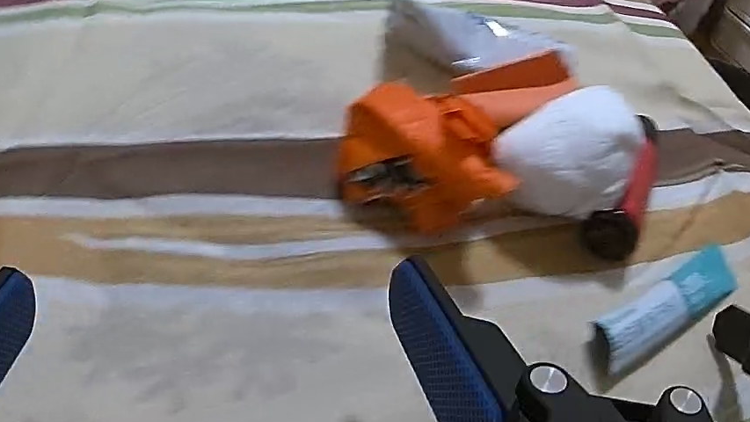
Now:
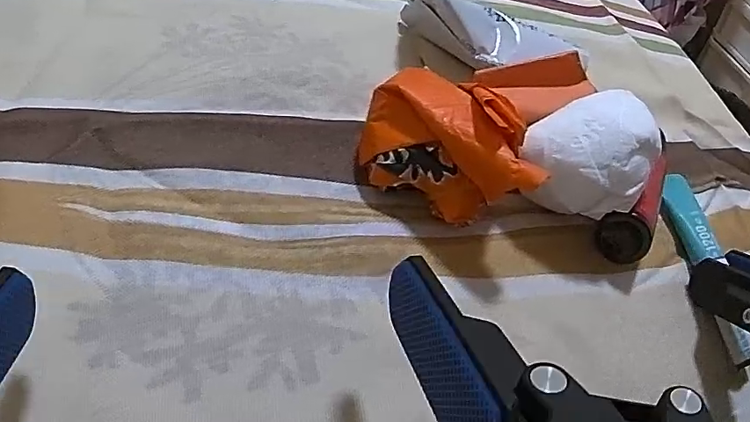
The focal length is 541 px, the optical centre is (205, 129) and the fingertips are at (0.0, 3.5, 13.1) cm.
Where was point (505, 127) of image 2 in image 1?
[473, 138]
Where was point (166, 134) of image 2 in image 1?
[152, 163]
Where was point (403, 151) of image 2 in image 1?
[378, 166]
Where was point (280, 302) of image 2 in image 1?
[258, 318]
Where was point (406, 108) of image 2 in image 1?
[379, 124]
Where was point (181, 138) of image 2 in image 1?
[166, 166]
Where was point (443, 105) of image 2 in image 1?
[414, 119]
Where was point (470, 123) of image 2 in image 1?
[439, 136]
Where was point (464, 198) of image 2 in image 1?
[439, 208]
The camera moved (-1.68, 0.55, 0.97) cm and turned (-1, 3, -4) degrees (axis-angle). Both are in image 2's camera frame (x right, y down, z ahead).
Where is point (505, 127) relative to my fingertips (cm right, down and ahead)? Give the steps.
Same point in image 1: (473, 138)
Lens distortion: too large to triangulate
Estimated depth ≈ 14.4 cm
Right of the camera ≈ 9.0 cm
Down from the camera ≈ -0.1 cm
Offset = (right, down, depth) - fingertips = (9.0, -0.1, 14.4) - (0.0, 3.5, 13.1) = (9.0, -3.6, 1.3) cm
Would closing now pinch that exact spot? no
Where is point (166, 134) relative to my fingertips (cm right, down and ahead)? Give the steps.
Same point in image 1: (152, 163)
Lens distortion: small
Without the rotation = (152, 163) rotated by (1, -3, 4) degrees = (121, 149)
Parallax in x = 121 - 166 = -45 px
Pixels from centre = 121 - 205 = -84 px
Depth = (focal length · move right - pixels from centre · move ahead) / parallax = (541 · (-1.68) - (-84) · 0.97) / (-45) = (-908.88 - (-81.48)) / (-45) = -827.4 / (-45) = 18.4 cm
Right of the camera = (x - centre x) · depth / focal length = (166 - 205) · 18.4 / 541 = -1.3 cm
Down from the camera = (y - centre y) · depth / focal length = (134 - 129) · 18.4 / 541 = 0.2 cm
Offset = (right, down, depth) - fingertips = (-1.3, 0.2, 18.4) - (0.0, 3.5, 13.1) = (-1.3, -3.3, 5.3) cm
Would closing now pinch that exact spot? no
